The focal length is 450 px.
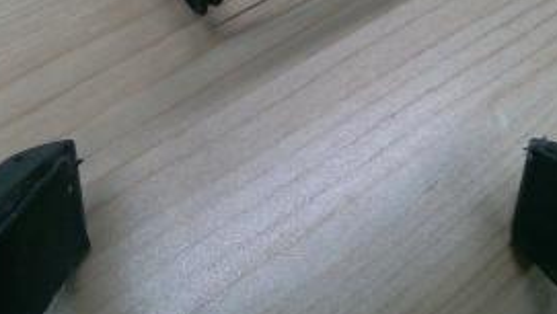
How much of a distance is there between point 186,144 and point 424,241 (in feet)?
0.197

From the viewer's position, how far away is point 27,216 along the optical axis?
2.58 inches

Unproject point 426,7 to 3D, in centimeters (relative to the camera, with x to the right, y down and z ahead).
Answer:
(4.3, -4.4, 13.1)

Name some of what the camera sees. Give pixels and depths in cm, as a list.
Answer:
- table [307,193]: 10.6 cm

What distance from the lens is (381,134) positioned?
0.113m

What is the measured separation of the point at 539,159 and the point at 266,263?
5.7 centimetres

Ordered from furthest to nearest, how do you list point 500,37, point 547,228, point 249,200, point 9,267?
point 500,37 > point 249,200 > point 547,228 > point 9,267

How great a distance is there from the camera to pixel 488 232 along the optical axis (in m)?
0.104

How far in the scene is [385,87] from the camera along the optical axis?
0.119 metres

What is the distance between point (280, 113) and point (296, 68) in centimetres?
1.5

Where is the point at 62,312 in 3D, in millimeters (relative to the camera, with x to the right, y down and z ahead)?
(-46, 33, 93)

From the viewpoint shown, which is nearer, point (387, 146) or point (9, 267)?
point (9, 267)

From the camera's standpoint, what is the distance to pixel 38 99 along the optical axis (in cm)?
11.3

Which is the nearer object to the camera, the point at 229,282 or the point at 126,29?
the point at 229,282

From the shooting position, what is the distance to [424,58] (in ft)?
0.404

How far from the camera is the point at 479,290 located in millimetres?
99

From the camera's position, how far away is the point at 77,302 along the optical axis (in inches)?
3.69

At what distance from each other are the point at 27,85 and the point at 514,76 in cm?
13.1
